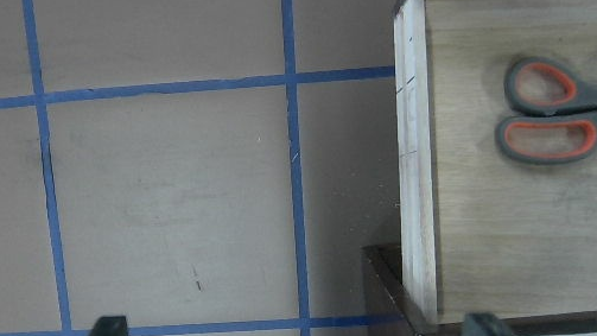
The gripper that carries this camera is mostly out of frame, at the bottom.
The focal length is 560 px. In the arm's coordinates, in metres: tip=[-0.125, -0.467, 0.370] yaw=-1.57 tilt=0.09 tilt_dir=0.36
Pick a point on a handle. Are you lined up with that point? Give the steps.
Handle: pixel (556, 139)
Spot straight below the gripper: (288, 178)
Offset right in the image ~ 0.192 m
Offset up in the image ~ 0.039 m
Image right, in the arm's axes = (cos(yaw), sin(yaw)) = (cos(-1.57), sin(-1.57)) = (0.001, -1.000)
Image up, in the arm's axes = (-sin(yaw), cos(yaw)) = (1.000, 0.001)
Move = offset right * image right + offset up * image up = 0.192 * (0.001, -1.000) + 0.039 * (1.000, 0.001) = (0.039, -0.192) m
Goal = tip + move = (-0.125, -0.467) + (0.039, -0.192) = (-0.086, -0.659) m
Distance to move = sqrt(0.039**2 + (-0.192)**2) = 0.196 m
Lined up (within 0.02 m)? 0.196 >= 0.02, so no
